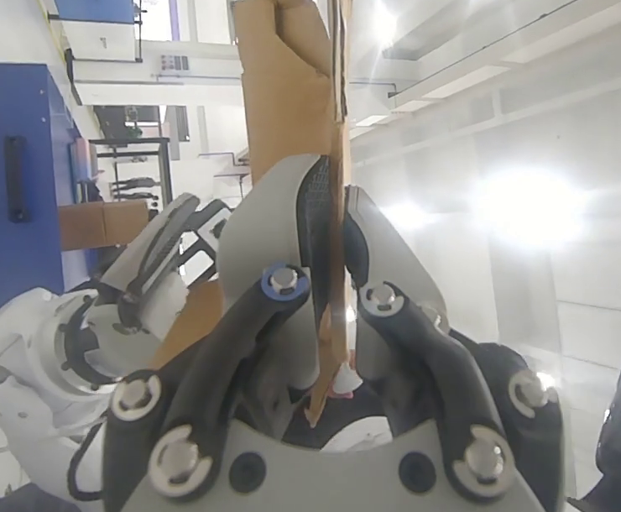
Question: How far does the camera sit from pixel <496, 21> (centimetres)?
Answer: ~483.2 centimetres

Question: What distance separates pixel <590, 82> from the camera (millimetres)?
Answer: ~4153 millimetres

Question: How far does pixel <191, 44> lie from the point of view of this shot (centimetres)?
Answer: ~600.3 centimetres

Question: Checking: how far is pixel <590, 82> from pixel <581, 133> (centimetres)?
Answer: ~60.3 centimetres

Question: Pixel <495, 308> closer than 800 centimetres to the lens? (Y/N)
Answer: Y

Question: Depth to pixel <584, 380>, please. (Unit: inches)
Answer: ~180.9 inches

